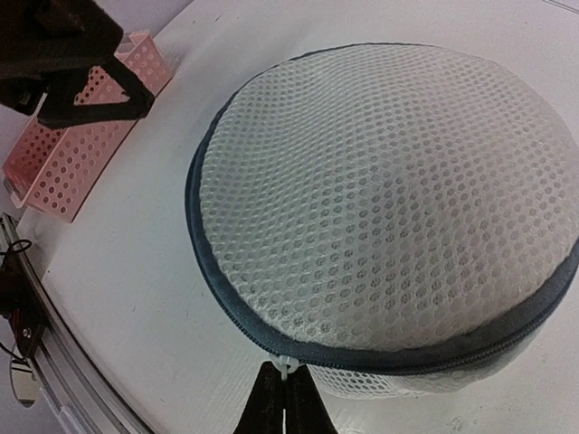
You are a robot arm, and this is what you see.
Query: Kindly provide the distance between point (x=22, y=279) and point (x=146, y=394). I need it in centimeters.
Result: It comes to 27.3 cm.
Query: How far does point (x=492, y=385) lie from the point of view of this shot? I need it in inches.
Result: Maybe 6.1 in.
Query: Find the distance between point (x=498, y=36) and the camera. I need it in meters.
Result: 0.269 m or so.
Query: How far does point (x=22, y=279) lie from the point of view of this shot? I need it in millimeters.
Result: About 325 mm.
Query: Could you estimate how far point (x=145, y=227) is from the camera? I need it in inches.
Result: 12.1 in or so.
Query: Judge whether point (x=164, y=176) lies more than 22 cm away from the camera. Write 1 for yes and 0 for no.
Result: 1
